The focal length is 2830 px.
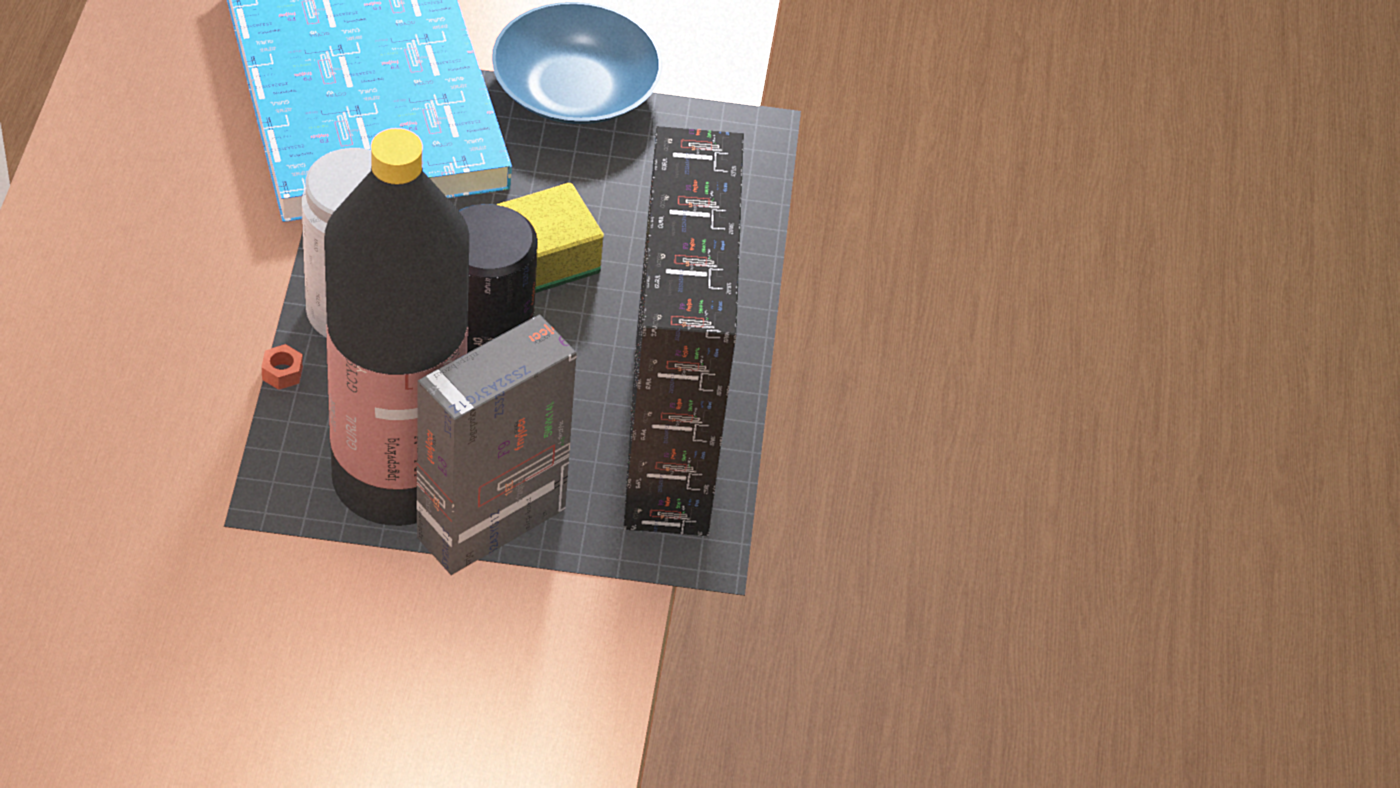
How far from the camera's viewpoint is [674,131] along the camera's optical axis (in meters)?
1.83

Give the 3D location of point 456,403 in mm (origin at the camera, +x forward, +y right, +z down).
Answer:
(1728, -149, 6)

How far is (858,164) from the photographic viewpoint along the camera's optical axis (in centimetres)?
309.7

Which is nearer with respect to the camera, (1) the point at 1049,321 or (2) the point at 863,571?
(2) the point at 863,571

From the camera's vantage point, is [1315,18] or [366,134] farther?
[1315,18]

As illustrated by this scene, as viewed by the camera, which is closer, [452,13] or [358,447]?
[358,447]

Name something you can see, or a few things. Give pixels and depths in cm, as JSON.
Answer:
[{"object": "box", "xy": [684, 330], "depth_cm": 172.3}, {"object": "bottle", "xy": [389, 322], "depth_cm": 171.0}]

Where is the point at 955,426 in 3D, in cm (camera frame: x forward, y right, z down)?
(287.1, 25.9, 3.3)

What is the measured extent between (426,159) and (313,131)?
0.282 ft

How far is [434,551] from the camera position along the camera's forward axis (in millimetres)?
1848

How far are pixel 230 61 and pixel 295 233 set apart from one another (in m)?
0.18

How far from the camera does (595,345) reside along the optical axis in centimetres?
198.1

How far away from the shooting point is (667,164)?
5.940 ft

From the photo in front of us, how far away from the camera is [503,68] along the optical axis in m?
2.12

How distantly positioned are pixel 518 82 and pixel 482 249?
0.30 m

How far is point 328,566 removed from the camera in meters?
1.84

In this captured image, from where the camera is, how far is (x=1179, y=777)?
262.3cm

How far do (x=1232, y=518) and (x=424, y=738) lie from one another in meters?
1.27
